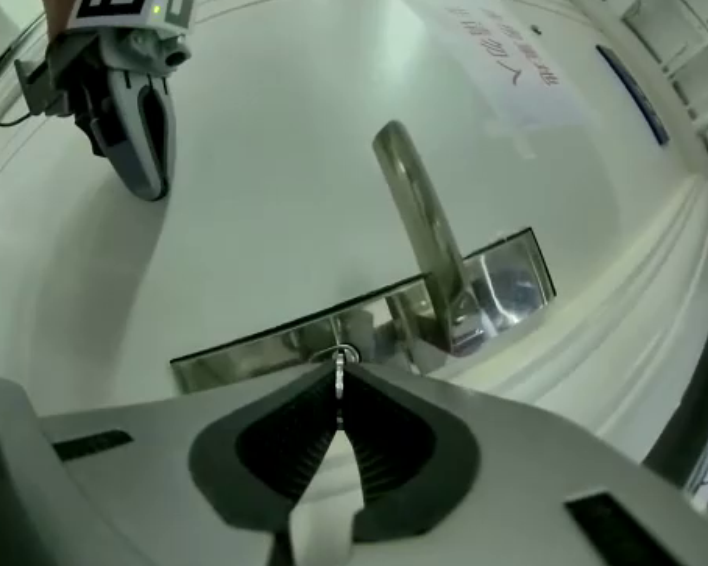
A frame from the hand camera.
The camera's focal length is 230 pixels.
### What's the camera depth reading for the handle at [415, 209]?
Approx. 12 cm

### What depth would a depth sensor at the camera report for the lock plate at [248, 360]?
Approx. 16 cm

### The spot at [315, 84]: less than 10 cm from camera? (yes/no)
No

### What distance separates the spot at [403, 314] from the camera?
Approx. 17 cm

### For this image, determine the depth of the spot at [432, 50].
Approx. 19 cm

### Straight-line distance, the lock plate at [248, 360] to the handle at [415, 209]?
Approx. 15 cm

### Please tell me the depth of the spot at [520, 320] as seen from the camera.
Approx. 18 cm

